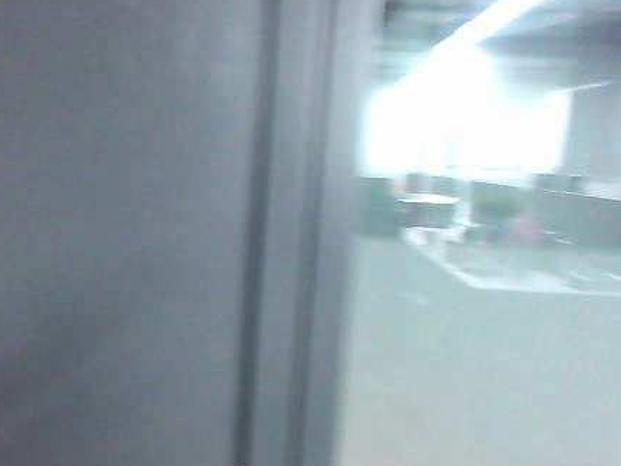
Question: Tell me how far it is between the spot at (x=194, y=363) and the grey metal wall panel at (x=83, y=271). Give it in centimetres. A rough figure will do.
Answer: 8 cm.

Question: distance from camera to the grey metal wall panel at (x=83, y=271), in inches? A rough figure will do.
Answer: 15 in.

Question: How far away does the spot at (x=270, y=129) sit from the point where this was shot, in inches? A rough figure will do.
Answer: 15 in.

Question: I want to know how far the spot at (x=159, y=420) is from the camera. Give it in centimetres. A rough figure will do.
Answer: 38 cm.

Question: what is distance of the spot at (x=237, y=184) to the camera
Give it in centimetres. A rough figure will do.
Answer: 37 cm.

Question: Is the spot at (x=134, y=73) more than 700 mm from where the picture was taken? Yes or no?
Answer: No.

